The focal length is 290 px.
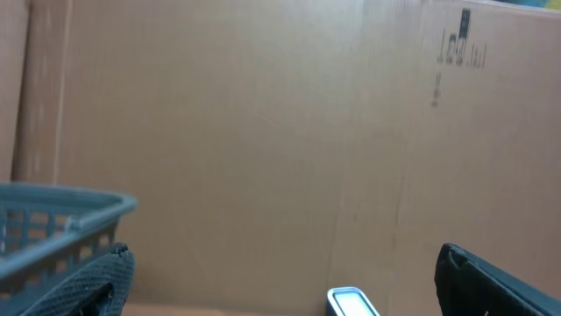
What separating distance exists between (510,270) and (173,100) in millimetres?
884

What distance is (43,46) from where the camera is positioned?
61.3cm

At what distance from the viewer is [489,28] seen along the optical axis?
2.108 ft

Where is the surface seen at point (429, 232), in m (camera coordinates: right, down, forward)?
(0.347, 0.172, 0.662)

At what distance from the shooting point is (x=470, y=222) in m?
0.665

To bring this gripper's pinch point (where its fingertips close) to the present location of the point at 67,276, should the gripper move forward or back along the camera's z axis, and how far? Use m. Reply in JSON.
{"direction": "back", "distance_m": 0.027}

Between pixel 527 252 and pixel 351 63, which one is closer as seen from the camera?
pixel 351 63

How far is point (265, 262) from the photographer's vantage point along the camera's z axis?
65.0 cm

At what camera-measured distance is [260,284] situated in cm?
65.2

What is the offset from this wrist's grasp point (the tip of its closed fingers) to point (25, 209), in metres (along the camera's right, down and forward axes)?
(-0.392, 0.044, 0.338)

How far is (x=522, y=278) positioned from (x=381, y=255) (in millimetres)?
355

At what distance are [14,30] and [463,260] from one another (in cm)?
85.4

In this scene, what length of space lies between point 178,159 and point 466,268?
2.047 ft

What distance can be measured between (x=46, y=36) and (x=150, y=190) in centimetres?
40.1

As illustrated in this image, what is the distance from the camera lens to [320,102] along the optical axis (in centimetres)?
63.5

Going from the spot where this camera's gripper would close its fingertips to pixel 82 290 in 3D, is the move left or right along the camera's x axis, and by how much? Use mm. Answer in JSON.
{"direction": "left", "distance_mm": 48}

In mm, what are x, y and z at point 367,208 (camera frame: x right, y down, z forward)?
(197, 114, 652)

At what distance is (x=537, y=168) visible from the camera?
665 mm

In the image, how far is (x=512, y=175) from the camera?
0.663 metres

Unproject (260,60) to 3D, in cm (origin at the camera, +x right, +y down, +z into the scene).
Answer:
(-4.6, -21.6, 62.6)

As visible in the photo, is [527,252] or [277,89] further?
[527,252]

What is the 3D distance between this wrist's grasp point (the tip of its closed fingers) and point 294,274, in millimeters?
605

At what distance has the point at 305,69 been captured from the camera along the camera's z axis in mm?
630

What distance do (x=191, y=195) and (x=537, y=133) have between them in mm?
815
